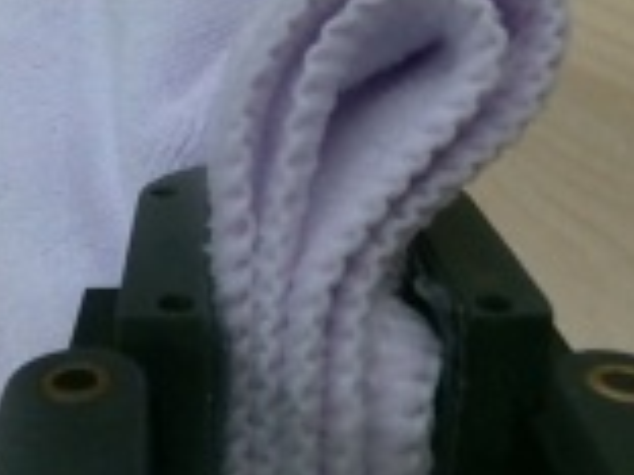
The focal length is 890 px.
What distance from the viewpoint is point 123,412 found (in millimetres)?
66

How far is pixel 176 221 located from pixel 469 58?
34 millimetres

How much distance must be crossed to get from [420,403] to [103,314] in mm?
32

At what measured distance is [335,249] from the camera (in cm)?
8.6

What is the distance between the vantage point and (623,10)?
194 millimetres

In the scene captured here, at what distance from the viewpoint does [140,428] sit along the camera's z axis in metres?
0.064

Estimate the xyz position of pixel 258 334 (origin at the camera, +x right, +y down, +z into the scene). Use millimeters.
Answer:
(-6, 9, 84)

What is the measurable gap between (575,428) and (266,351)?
0.028 m

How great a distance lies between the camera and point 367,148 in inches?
3.53

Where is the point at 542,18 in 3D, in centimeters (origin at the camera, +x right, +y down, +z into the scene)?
(2.2, -2.1, 8.8)

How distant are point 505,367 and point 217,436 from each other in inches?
1.04

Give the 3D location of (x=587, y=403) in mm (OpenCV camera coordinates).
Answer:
(20, 13, 71)

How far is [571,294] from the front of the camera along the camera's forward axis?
6.52 inches

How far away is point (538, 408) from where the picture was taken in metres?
0.078

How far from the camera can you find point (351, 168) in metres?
0.089

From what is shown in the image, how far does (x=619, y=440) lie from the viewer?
0.219ft

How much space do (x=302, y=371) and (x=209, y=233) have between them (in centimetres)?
1.7

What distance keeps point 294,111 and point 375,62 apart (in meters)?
0.010
